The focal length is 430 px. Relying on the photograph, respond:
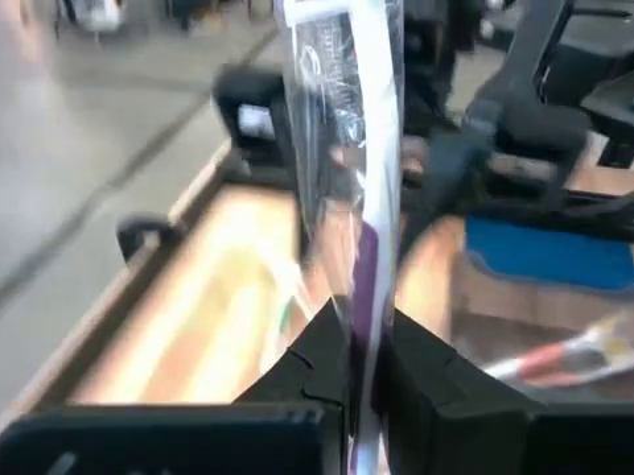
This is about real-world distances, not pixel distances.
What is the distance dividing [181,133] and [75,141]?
59.4cm

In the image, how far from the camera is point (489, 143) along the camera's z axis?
0.20 meters

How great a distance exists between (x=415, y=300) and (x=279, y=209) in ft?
0.73

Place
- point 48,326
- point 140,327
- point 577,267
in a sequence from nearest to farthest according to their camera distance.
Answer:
point 140,327
point 577,267
point 48,326

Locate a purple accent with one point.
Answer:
[365,280]

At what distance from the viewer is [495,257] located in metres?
0.50

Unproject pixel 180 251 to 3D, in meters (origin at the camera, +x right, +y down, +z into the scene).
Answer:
(-0.164, 0.017, 0.514)

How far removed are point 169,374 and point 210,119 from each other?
96.60 inches

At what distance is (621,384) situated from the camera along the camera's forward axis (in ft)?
1.21

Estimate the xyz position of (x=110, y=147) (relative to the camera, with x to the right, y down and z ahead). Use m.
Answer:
(-1.158, -0.507, 2.394)

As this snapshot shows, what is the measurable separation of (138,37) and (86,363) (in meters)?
4.09

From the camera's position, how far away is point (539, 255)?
1.647ft

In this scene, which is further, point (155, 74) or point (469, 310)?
point (155, 74)

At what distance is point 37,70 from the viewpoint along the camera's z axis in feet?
10.47

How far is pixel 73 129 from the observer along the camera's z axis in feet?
8.36

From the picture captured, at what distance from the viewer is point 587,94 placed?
69.8cm

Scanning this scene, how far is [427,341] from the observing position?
7.9 cm

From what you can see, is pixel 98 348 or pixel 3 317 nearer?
pixel 98 348
